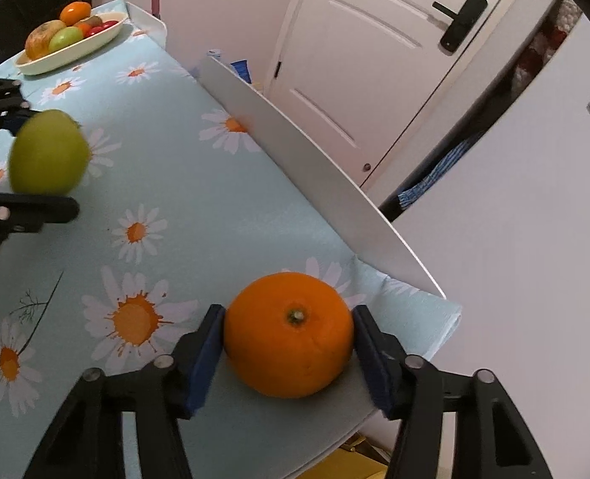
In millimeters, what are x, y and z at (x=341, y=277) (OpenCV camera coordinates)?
(29, 23, 155)

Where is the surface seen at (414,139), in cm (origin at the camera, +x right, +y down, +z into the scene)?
(9.0, -7.5, 16.8)

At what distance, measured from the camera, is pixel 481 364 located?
203mm

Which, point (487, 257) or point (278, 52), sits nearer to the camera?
point (487, 257)

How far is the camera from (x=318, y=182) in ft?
0.522

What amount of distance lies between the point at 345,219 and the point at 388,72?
0.966m

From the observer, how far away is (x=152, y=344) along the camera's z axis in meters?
0.108

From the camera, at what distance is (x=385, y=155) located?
1.036m

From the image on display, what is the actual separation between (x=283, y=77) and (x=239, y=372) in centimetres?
144.8

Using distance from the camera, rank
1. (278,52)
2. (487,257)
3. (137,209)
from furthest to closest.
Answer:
1. (278,52)
2. (487,257)
3. (137,209)

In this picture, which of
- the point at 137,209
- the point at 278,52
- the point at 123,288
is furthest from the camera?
the point at 278,52

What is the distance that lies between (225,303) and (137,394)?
0.253ft

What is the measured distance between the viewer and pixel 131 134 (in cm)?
15.9

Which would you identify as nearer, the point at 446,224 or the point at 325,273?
the point at 325,273

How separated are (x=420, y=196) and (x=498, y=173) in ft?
0.231

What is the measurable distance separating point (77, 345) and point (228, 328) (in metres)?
0.089

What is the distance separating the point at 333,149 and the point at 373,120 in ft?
1.000

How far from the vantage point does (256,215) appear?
0.158m

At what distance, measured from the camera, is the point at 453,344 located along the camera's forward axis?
227 millimetres

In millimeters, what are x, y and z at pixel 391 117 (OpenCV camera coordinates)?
(391, -495, 914)

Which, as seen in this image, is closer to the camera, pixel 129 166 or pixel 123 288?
pixel 123 288

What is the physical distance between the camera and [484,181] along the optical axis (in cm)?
13.9

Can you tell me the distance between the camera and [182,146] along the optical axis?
0.167 meters
